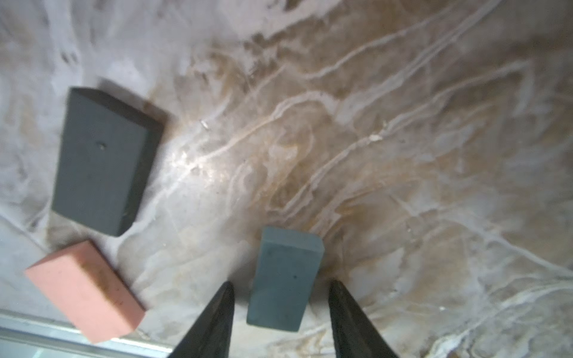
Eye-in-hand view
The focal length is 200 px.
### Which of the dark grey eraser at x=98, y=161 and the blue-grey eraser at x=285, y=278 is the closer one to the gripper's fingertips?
the blue-grey eraser

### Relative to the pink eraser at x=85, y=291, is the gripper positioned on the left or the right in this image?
right

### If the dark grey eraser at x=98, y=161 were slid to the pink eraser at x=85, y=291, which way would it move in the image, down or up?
down

